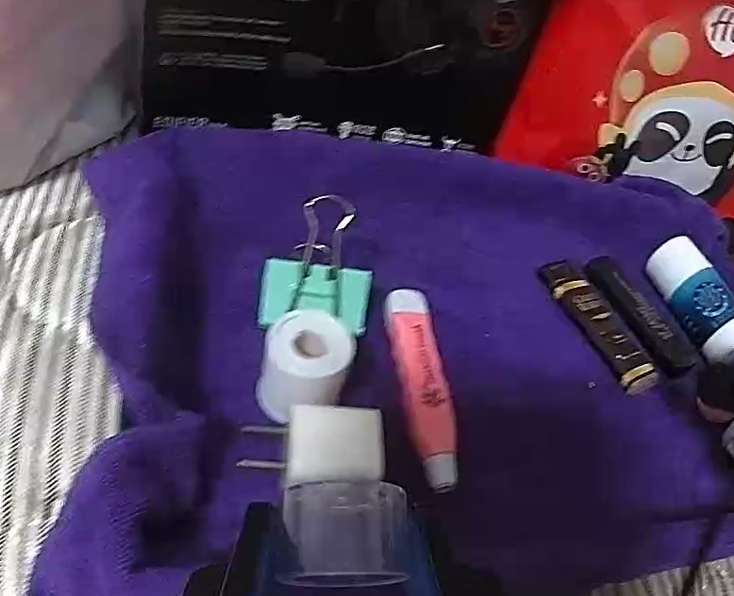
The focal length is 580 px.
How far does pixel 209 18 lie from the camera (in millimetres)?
256

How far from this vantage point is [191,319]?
0.216 metres

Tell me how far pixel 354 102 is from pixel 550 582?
254 mm

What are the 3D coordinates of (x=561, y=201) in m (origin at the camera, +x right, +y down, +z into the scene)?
(0.110, -0.056, 0.312)

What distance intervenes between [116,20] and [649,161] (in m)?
0.318

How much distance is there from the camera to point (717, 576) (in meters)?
0.201

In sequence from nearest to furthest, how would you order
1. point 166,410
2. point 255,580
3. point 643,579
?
point 255,580 → point 166,410 → point 643,579

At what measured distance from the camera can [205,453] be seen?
17.4 centimetres

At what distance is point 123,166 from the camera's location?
0.233 metres

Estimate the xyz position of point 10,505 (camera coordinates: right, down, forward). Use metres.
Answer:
(-0.119, 0.066, 0.158)

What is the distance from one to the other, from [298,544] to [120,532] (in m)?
0.057

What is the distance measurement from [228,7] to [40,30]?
0.093m

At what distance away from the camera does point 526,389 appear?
240 millimetres

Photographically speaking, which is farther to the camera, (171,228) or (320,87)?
(320,87)

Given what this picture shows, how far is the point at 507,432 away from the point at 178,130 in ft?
0.645

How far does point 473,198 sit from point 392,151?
51 millimetres

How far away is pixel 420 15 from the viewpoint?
27.4cm

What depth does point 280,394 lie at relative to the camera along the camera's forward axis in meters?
0.192

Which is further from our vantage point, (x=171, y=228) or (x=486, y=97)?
(x=486, y=97)

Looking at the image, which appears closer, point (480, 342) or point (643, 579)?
point (643, 579)

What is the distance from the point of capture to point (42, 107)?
0.233m

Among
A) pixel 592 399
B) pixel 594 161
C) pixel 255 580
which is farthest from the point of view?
pixel 594 161

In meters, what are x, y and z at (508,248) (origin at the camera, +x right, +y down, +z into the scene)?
(0.075, -0.027, 0.302)
